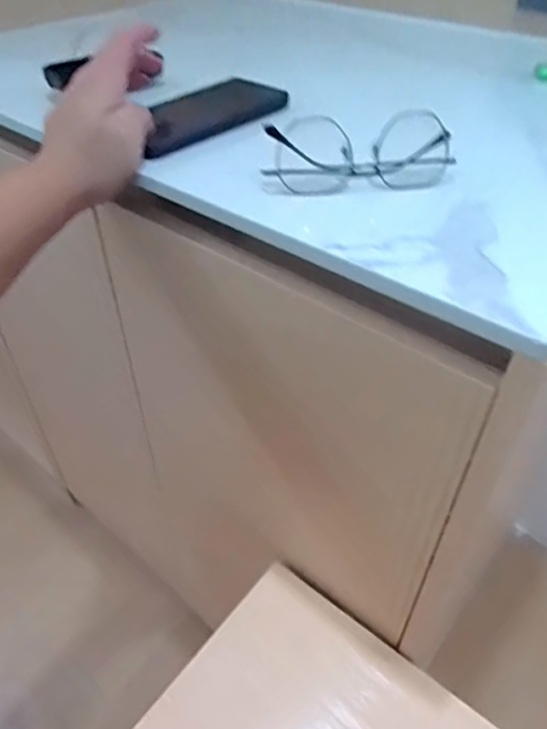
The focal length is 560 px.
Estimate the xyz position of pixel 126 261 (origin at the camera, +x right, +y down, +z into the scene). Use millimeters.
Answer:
(-161, -113, 608)

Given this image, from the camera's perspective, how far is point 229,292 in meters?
0.738

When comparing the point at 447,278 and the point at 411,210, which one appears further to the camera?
the point at 411,210

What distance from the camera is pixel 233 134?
1.552ft

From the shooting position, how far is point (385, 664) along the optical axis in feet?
1.800

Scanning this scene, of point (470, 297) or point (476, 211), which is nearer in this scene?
point (470, 297)

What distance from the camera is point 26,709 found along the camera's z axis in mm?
958

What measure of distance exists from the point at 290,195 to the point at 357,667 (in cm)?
45.7

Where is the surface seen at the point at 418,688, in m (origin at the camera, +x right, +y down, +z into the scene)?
(0.140, 0.313, 0.536)

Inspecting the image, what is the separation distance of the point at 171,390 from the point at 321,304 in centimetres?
24.7

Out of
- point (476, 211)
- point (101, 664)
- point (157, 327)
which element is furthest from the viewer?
point (101, 664)

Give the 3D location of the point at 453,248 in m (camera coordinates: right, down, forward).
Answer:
(0.108, -0.070, 0.335)

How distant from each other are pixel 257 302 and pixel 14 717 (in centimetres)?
82.7

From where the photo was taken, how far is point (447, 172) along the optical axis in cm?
40.1

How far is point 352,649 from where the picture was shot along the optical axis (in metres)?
0.560

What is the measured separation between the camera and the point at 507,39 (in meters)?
0.626

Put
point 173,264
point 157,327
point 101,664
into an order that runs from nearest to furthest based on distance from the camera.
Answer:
point 173,264
point 157,327
point 101,664

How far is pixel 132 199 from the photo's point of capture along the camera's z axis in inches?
19.77

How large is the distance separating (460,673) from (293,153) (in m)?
0.980

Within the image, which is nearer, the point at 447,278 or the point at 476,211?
the point at 447,278

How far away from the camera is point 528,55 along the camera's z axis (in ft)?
1.969

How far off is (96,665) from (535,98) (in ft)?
3.749

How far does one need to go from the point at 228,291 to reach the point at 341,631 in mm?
425
